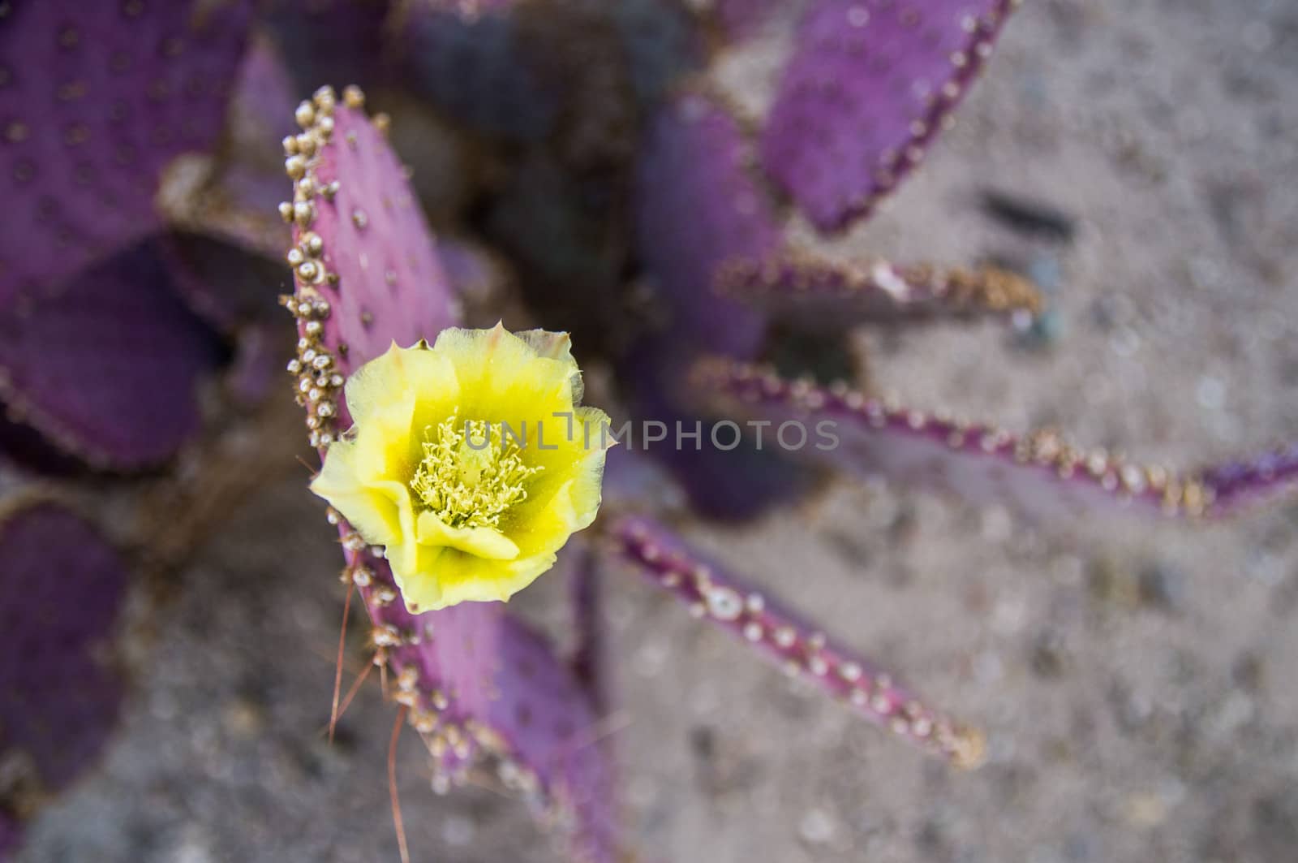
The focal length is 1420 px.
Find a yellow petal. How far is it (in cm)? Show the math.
Position in the image: (508, 376)
Edges: (434, 347), (573, 402)
Size in the image = √((573 − 434)² + (402 − 347)²) = 149 px
Physical size ≈ 3.4 cm
Depth = focal length × physical size ÷ size in the image = 1420 × 3.4 ÷ 149 = 32.4 cm
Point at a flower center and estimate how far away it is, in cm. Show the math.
Position in the image: (470, 473)
Edges: (423, 454), (526, 498)
Size in the image = √((526 − 423)² + (498 − 454)²) = 112 px
Physical size ≈ 2.5 cm
Depth = focal length × physical size ÷ size in the image = 1420 × 2.5 ÷ 112 = 31.7 cm
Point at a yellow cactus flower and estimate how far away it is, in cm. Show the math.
Position in the image: (467, 462)
Edges: (387, 558), (569, 345)
Size in the image = √((569 − 387)² + (558 − 345)²) = 280 px
Physical size ≈ 6.3 cm
Depth = focal length × physical size ÷ size in the image = 1420 × 6.3 ÷ 280 = 31.9 cm
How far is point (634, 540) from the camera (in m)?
0.469
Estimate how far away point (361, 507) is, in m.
0.305
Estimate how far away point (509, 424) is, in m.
0.328
